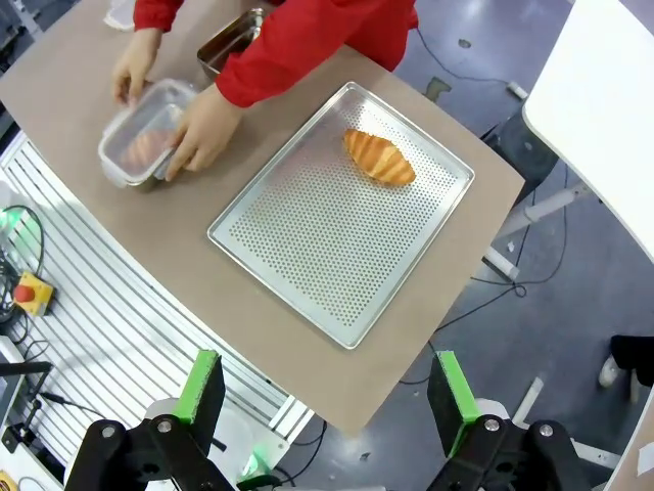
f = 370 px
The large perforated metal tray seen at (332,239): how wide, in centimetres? 30.9 centimetres
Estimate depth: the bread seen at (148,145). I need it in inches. 22.5 inches
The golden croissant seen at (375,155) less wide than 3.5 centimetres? no
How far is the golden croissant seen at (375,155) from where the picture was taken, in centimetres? 60.8 centimetres
